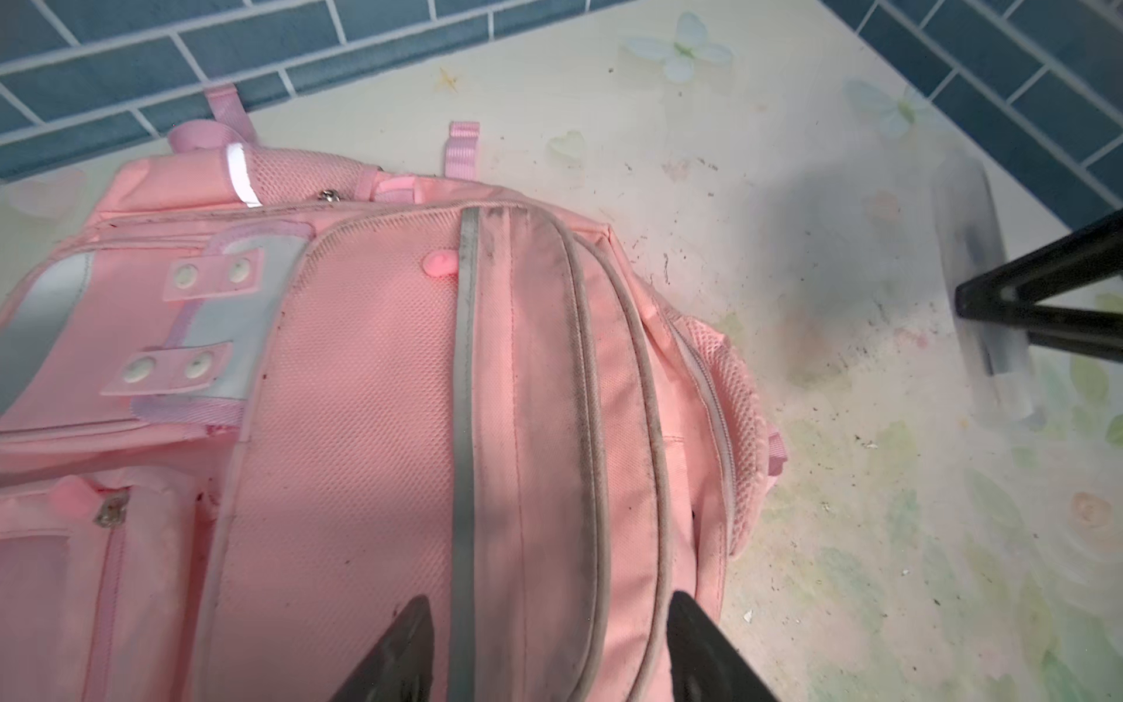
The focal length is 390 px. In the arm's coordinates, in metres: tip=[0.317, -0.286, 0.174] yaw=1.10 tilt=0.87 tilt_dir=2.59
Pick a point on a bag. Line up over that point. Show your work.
Bag: at (360, 398)
Where the gripper would land: (528, 594)
Gap right in the image ≈ -0.076 m
Gap up in the image ≈ 0.074 m
Image right, in the arm's axes = (cos(yaw), sin(yaw)) = (cos(1.10), sin(1.10)) = (0.454, 0.891)
Image up, in the arm's axes = (-sin(yaw), cos(yaw)) = (-0.891, 0.454)
Move = gap right · image right + gap up · image up = -0.076 · (0.454, 0.891) + 0.074 · (-0.891, 0.454) = (-0.100, -0.034) m
New position = tip + move = (0.317, -0.286) + (-0.100, -0.034) = (0.217, -0.320) m
Length of the move = √((-0.100)² + (-0.034)²) = 0.106 m
Already lined up (within 0.02 m)? 0.106 ≥ 0.02, so no
